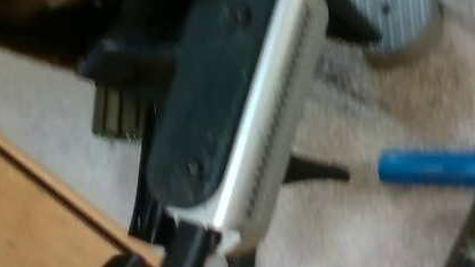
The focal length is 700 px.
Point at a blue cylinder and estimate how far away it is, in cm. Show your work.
Position in the image: (404, 167)
Edges: (444, 184), (445, 151)
Size in pixels = sqrt((445 - 444)**2 + (184 - 151)**2) = 33 px
True size ~ 1.7 cm
Distance from the camera = focal length * true size / size in pixels = 700 * 1.7 / 33 = 36.1 cm
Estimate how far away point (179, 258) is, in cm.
18.4
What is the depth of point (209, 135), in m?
0.184
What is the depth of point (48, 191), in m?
0.473
